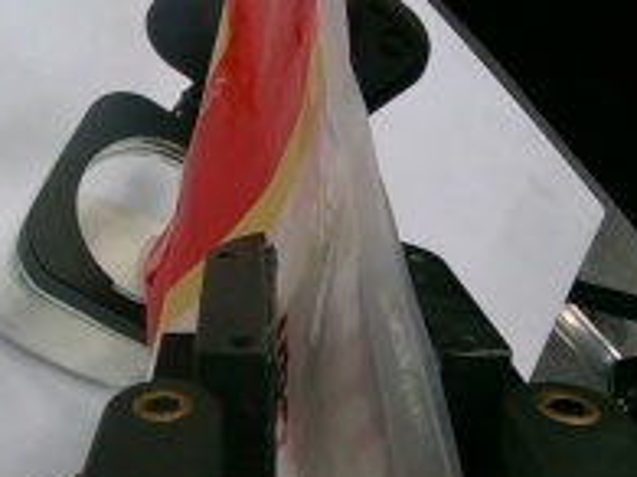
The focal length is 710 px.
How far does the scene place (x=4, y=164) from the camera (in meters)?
0.282

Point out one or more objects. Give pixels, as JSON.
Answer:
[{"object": "jar", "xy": [102, 246]}]

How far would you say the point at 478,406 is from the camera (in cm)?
8.2

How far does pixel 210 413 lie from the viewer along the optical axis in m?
0.074

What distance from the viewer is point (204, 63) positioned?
0.743 ft

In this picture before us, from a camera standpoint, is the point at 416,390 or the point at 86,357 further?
the point at 86,357

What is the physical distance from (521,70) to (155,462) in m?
1.175

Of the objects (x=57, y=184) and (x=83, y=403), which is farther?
(x=83, y=403)

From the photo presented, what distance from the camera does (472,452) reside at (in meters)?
0.083

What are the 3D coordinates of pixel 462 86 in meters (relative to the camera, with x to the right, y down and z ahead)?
(0.090, -0.096, 0.468)

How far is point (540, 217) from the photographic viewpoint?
46.8 centimetres

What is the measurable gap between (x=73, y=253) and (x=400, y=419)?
15.0cm

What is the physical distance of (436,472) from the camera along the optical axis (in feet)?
0.245

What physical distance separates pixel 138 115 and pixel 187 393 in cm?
17.1

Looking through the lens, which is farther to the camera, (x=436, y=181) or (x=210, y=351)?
(x=436, y=181)

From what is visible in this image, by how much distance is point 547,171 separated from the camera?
1.606 ft

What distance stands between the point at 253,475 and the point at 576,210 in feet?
1.479

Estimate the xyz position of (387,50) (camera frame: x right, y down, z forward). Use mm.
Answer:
(18, -52, 202)
